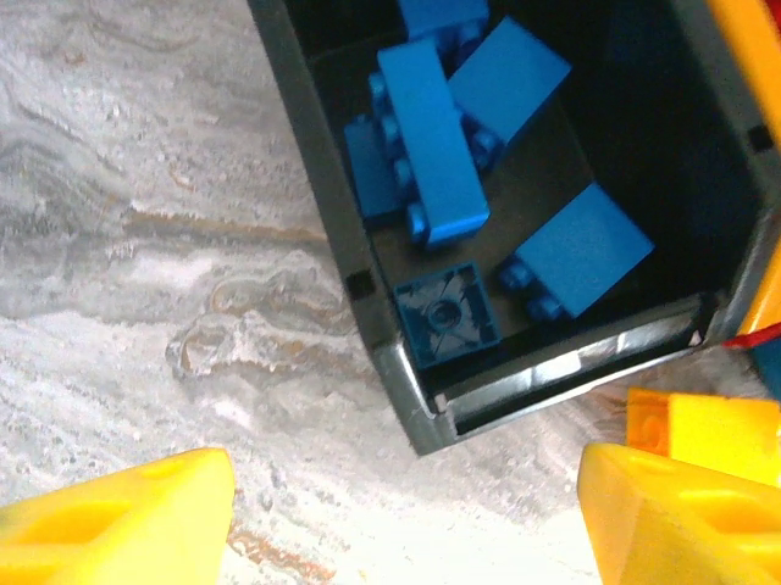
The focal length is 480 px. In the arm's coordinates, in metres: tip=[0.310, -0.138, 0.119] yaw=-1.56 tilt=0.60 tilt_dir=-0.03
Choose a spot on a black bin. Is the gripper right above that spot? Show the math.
Black bin: at (311, 159)
Spot straight below the gripper: (399, 437)
Error right in the image: about -0.022 m
Error up in the image: about 0.074 m
Image right, in the arm's axes = (cos(yaw), sin(yaw)) = (cos(-1.56), sin(-1.56)) = (0.011, -1.000)
Image up, in the arm's axes = (-sin(yaw), cos(yaw)) = (1.000, 0.011)
Move = error right * image right + error up * image up = -0.022 * (0.011, -1.000) + 0.074 * (1.000, 0.011) = (0.074, 0.023) m
New position = tip + move = (0.310, -0.138) + (0.074, 0.023) = (0.384, -0.115) m
Distance to move = sqrt(0.074^2 + 0.023^2) = 0.077 m
Lined up (within 0.02 m)? 0.077 >= 0.02, so no
